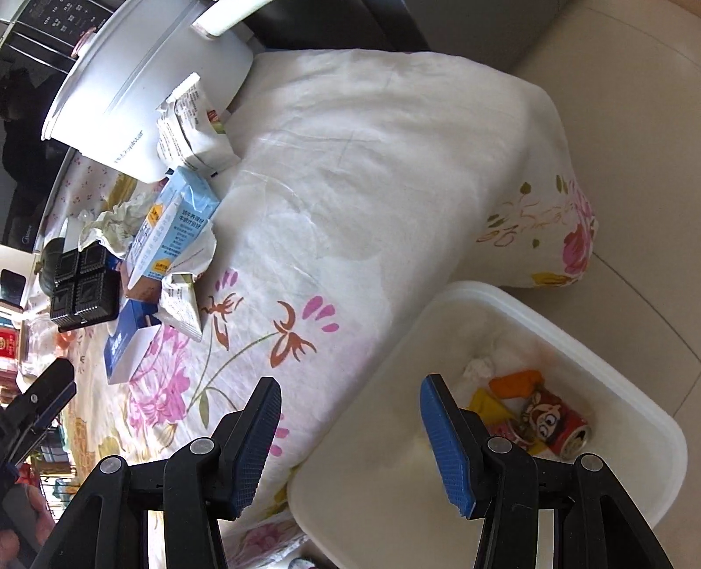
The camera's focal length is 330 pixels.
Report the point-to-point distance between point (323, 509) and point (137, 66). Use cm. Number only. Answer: 41
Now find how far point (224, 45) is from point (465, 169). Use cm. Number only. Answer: 29
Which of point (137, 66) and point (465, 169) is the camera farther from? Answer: point (137, 66)
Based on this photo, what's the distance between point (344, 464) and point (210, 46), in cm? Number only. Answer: 41
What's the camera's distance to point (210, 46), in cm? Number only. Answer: 23
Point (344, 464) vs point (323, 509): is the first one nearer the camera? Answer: no
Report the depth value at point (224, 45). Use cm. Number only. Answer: 24
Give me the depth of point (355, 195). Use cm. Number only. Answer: 18
